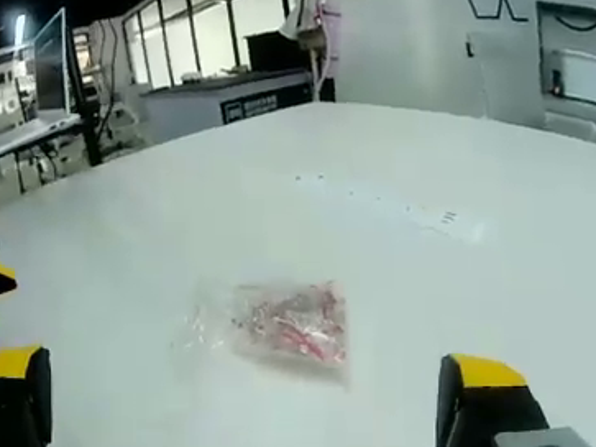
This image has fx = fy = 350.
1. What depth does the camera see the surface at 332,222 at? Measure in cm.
Around 40 cm
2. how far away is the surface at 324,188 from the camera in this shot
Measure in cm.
Around 49 cm
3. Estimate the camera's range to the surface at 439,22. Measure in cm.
Around 212 cm
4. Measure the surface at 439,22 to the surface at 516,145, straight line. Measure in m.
Around 2.06 m
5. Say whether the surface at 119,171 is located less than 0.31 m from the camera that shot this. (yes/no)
No
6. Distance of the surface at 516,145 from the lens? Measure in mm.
Around 638 mm
